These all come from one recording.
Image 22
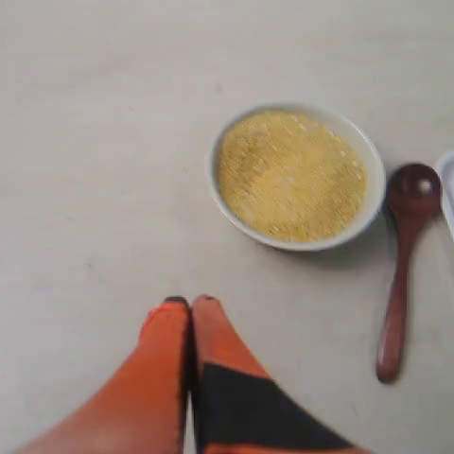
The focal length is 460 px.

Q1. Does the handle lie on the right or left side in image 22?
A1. Right

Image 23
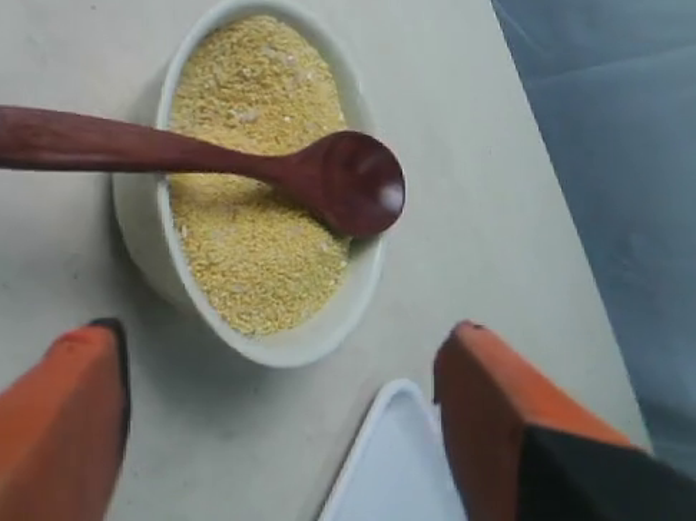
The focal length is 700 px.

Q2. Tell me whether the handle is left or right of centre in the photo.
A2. Left

